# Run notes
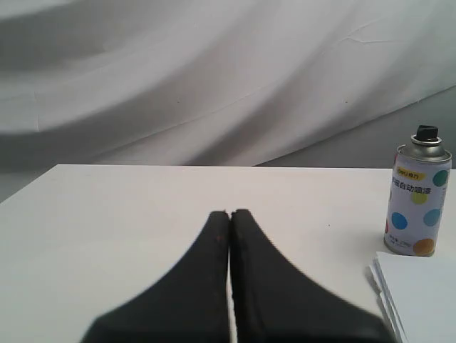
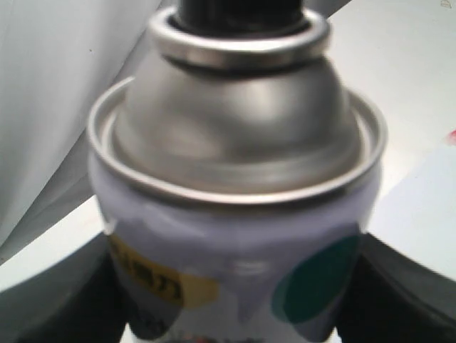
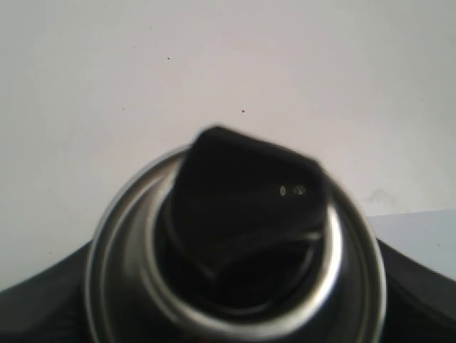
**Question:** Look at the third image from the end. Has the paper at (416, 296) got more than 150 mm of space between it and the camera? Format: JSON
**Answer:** {"result": true}

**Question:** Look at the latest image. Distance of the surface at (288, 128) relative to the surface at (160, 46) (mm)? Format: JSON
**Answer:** {"result_mm": 119}

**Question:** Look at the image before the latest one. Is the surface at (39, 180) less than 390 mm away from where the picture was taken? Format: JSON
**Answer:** {"result": false}

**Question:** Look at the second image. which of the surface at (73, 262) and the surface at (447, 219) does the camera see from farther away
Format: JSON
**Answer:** {"result": "surface at (447, 219)"}

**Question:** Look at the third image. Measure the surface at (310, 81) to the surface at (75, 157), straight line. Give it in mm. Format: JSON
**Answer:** {"result_mm": 176}

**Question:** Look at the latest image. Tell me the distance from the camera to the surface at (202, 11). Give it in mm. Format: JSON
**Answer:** {"result_mm": 292}

